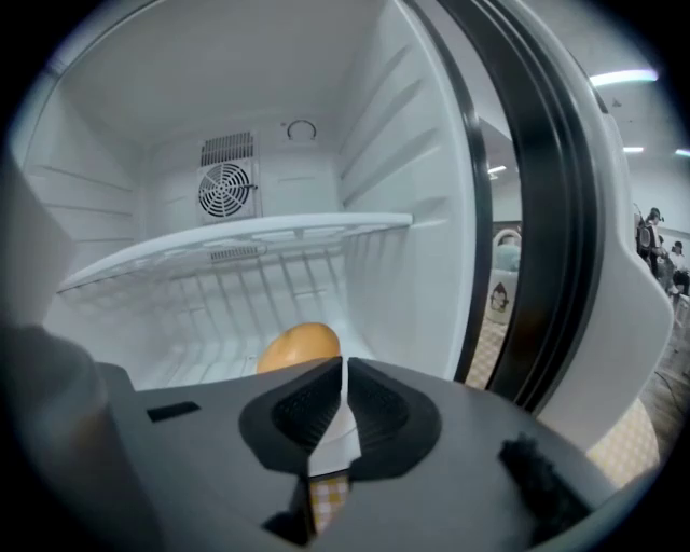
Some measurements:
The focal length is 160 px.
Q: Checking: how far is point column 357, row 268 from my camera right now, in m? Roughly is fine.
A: Maybe 0.20 m.
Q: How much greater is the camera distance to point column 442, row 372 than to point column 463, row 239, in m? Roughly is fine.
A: 0.02 m behind.
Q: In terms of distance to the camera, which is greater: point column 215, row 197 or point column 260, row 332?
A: That would be point column 260, row 332.
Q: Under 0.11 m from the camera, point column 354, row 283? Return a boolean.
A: False
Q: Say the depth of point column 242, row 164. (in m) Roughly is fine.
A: About 0.19 m.
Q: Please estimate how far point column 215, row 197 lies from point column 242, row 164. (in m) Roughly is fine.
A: I get 0.06 m.
